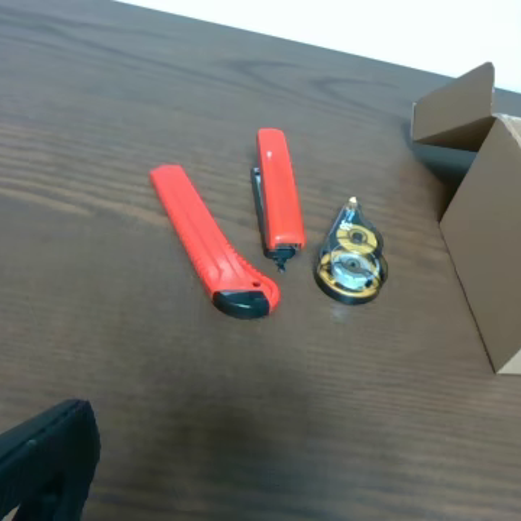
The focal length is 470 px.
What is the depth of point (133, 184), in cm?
33.0
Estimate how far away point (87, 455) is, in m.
0.092
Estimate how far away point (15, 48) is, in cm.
41.4
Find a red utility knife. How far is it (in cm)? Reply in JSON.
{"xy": [213, 258], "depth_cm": 27.8}
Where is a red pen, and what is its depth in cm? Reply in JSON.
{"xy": [275, 210], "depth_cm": 29.4}
